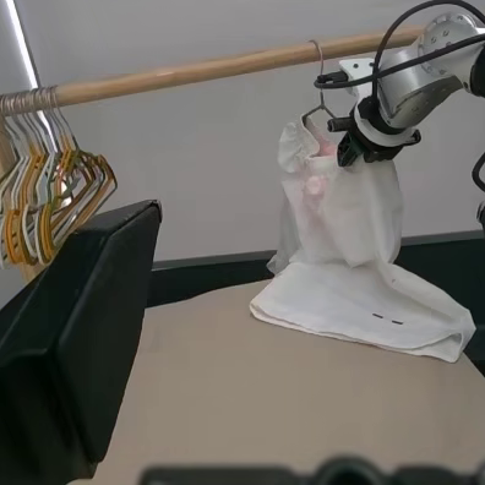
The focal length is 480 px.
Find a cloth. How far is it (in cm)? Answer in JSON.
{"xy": [338, 288], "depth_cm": 61.8}
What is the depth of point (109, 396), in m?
0.075
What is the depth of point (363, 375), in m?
0.458
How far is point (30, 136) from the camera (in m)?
0.625
